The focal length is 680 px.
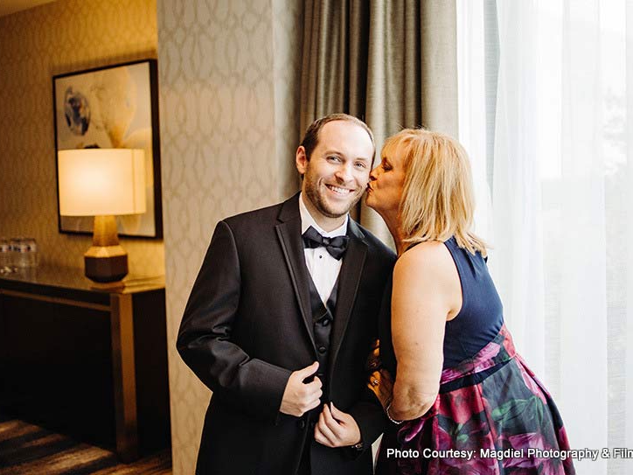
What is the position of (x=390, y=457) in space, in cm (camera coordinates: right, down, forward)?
(19, 58, 180)

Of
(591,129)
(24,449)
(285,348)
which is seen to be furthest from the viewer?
(24,449)

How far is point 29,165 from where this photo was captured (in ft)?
16.7

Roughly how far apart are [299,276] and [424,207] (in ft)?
1.26

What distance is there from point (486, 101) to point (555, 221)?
519mm

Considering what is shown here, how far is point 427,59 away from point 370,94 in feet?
0.84

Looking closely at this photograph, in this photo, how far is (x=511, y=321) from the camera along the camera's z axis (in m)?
2.44

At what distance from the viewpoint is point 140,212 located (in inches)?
158

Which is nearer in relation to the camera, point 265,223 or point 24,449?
point 265,223

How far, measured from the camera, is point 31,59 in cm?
500

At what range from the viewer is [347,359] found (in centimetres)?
186

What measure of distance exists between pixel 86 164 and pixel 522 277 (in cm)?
255

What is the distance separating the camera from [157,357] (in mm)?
3829

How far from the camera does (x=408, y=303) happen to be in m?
1.59

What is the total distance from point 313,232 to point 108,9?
10.7 ft

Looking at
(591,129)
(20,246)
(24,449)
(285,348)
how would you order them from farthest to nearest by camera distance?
(20,246) > (24,449) > (591,129) > (285,348)

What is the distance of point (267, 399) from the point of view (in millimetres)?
1736

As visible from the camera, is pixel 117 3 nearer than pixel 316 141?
No

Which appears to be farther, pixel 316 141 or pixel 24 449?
pixel 24 449

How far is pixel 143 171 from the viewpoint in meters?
4.21

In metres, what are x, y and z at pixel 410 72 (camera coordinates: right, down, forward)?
(0.35, -0.62, 2.58)

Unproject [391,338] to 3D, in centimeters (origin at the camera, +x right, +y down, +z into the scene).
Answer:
(19, 26, 174)

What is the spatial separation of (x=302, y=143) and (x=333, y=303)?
466 mm
